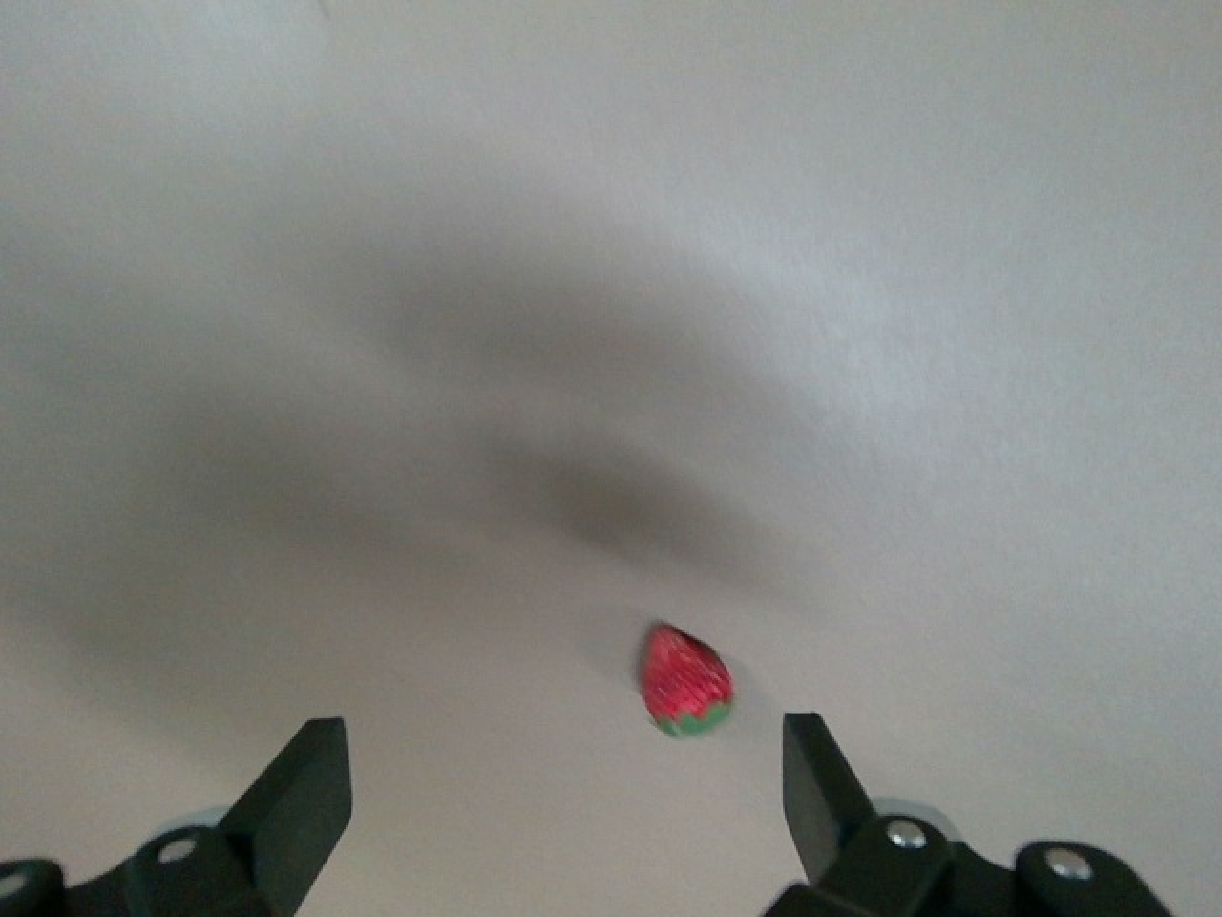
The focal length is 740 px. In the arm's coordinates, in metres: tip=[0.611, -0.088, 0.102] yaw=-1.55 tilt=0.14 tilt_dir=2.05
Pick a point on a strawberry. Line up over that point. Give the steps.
Strawberry: at (684, 677)
Going straight down, the gripper lands at: (620, 574)
Gap right in the image ≈ 0.023 m
Gap up in the image ≈ -0.029 m
Image right, in the arm's axes = (cos(yaw), sin(yaw)) = (cos(-1.55), sin(-1.55)) = (0.021, -1.000)
Image up, in the arm's axes = (-sin(yaw), cos(yaw)) = (1.000, 0.021)
Move = gap right × image right + gap up × image up = 0.023 × (0.021, -1.000) + (-0.029) × (1.000, 0.021) = (-0.029, -0.024) m
New position = tip + move = (0.611, -0.088) + (-0.029, -0.024) = (0.582, -0.112) m
Distance to move = √((-0.029)² + (-0.024)²) = 0.038 m
Already lined up (within 0.02 m)? 0.038 ≥ 0.02, so no
